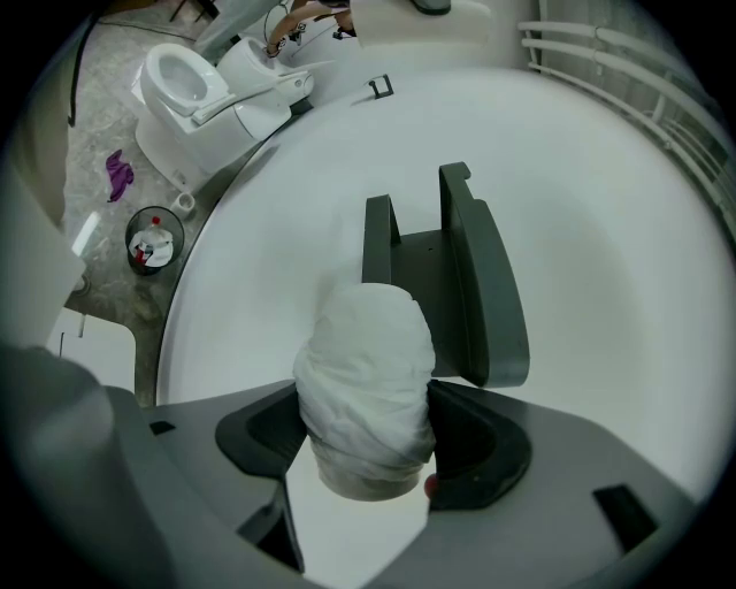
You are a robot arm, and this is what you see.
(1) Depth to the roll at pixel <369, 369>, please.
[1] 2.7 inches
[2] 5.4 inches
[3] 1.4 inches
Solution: 1
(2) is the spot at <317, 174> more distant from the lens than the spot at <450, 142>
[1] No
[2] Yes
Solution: 2
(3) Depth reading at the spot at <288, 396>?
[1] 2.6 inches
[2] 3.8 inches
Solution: 1
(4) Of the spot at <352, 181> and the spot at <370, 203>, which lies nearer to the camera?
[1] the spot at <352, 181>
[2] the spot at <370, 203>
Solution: 2
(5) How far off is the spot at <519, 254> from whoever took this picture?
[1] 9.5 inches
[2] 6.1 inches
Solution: 2
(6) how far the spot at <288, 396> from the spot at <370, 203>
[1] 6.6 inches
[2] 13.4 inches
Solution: 1
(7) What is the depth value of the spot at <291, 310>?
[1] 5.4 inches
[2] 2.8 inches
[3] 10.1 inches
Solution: 3
